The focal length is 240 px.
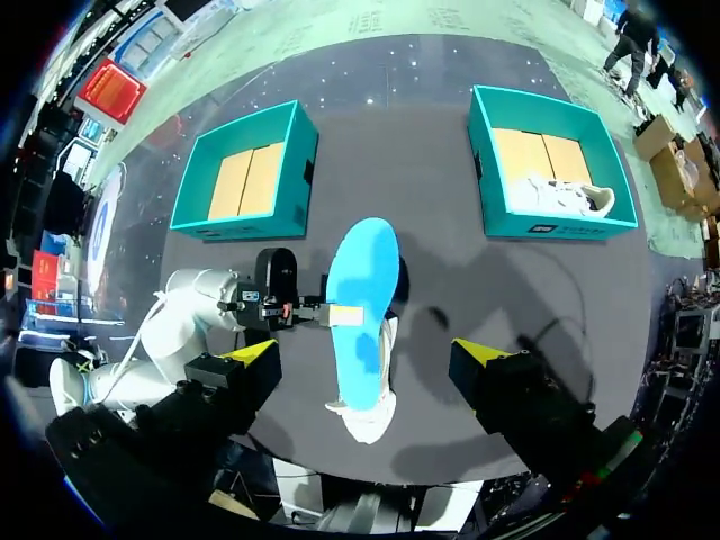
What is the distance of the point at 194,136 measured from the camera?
24.29 inches

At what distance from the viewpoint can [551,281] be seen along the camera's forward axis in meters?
0.403

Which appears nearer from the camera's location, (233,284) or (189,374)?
(189,374)

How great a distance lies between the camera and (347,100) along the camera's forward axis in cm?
55.5

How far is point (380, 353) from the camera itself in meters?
0.361

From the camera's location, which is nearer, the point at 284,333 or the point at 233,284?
the point at 233,284

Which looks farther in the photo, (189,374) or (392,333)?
(392,333)

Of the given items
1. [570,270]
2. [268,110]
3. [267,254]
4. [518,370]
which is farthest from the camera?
[268,110]

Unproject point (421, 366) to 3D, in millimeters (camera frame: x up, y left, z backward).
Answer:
(-216, -113, -439)

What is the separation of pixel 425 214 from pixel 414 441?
505mm

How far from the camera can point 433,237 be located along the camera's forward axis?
477 mm

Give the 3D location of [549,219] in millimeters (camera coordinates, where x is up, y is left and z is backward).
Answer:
(68, -317, -318)

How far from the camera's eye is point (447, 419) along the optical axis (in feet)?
1.324

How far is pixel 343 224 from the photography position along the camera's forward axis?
52.4cm

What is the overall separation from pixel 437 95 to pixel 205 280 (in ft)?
2.197

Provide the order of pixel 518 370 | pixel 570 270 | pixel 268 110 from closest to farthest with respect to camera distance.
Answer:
pixel 518 370
pixel 570 270
pixel 268 110

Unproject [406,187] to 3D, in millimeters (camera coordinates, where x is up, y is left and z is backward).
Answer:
(159, -91, -507)

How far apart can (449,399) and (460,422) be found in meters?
0.068

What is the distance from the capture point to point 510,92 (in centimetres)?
34.9

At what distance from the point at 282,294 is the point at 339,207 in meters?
0.286

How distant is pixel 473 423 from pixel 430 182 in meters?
0.545

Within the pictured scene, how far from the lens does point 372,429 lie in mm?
371

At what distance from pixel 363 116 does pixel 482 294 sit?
1.745 feet
